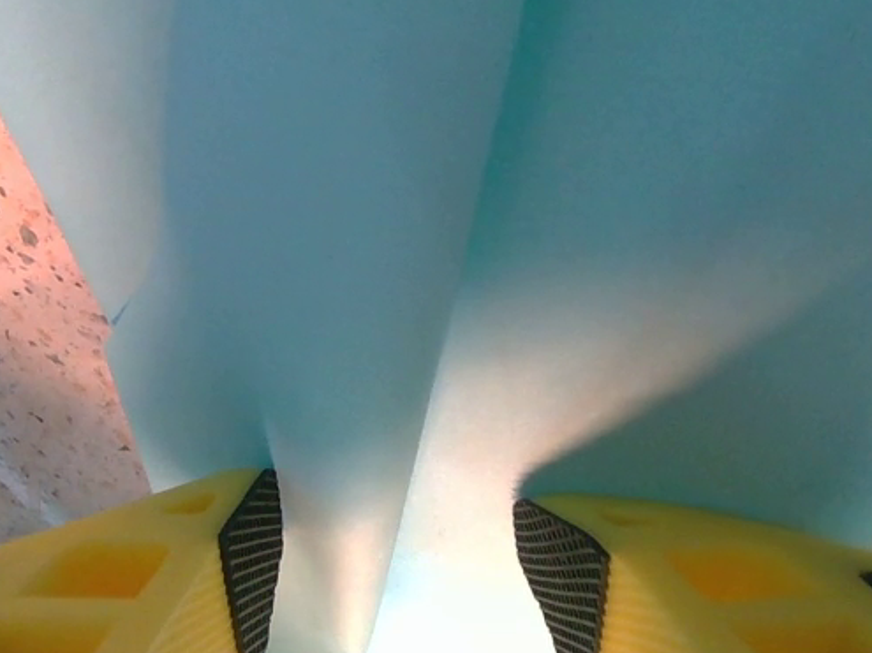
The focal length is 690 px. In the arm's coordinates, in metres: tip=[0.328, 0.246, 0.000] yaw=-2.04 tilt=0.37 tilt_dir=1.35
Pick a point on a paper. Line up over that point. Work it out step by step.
Paper: at (647, 293)
Where the gripper would land: (421, 489)
Offset right in the picture ≈ 0.024 m
Offset up in the picture ≈ 0.039 m
Picture right, in the arm's axes = (cos(yaw), sin(yaw)) = (cos(-2.04), sin(-2.04)) = (-0.452, -0.892)
Picture up, in the arm's axes = (-sin(yaw), cos(yaw)) = (0.892, -0.452)
Move = offset right * picture right + offset up * picture up = 0.024 * (-0.452, -0.892) + 0.039 * (0.892, -0.452) = (0.024, -0.039) m
Goal = tip + move = (0.328, 0.246) + (0.024, -0.039) = (0.352, 0.207) m
Distance to move = sqrt(0.024^2 + (-0.039)^2) = 0.046 m
Already lined up (within 0.02 m)? 0.046 >= 0.02, so no
